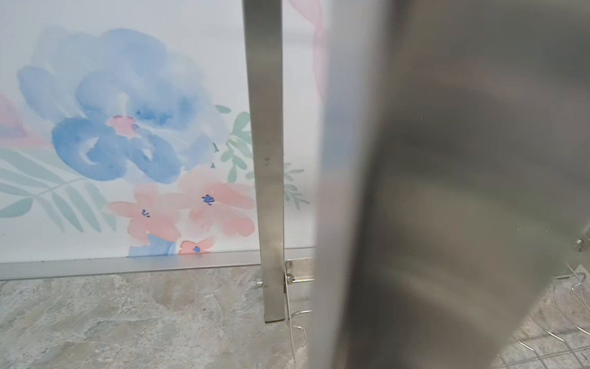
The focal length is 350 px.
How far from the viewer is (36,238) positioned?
0.43 m

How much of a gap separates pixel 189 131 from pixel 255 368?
22.2 cm

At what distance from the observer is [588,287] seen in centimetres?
39.1

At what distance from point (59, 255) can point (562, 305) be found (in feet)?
1.95

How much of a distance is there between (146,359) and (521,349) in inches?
14.84

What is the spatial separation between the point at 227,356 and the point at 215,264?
0.13m

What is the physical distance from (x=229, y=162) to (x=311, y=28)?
0.489 ft

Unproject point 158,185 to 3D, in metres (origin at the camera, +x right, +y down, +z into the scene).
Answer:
(-0.138, 0.005, 0.405)

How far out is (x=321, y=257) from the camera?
115 millimetres

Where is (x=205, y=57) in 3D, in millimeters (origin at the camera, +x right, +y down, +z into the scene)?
(-72, -99, 344)

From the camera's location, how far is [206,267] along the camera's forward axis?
1.416 ft

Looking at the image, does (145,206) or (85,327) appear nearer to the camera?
(85,327)

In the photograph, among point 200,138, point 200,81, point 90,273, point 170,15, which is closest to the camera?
point 170,15

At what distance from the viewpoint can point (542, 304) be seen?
1.216 feet

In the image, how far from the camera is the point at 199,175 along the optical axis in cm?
40.2

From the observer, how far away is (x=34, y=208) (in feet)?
1.34

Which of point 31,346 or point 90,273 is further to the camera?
point 90,273

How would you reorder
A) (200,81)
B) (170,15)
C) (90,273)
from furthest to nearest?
(90,273)
(200,81)
(170,15)

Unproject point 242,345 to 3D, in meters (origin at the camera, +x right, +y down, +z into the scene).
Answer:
(-0.050, 0.146, 0.337)

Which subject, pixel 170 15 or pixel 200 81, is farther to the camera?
pixel 200 81

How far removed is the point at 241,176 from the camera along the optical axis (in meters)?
0.41

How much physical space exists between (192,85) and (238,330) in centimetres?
21.9

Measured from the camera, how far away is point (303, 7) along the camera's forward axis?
1.070ft
